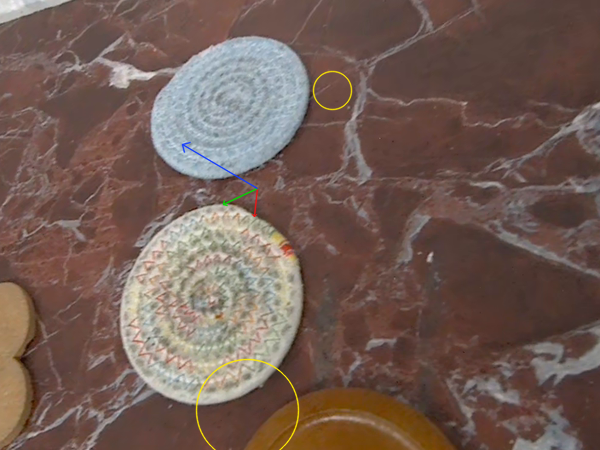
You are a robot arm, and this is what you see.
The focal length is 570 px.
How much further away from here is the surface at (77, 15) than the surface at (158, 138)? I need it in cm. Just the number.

8.9

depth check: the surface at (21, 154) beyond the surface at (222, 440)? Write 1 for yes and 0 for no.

1

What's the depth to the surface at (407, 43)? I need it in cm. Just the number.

37.0

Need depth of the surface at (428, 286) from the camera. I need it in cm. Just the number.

29.9

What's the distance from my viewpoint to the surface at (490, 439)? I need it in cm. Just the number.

26.7

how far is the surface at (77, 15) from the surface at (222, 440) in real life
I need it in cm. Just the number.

35.1

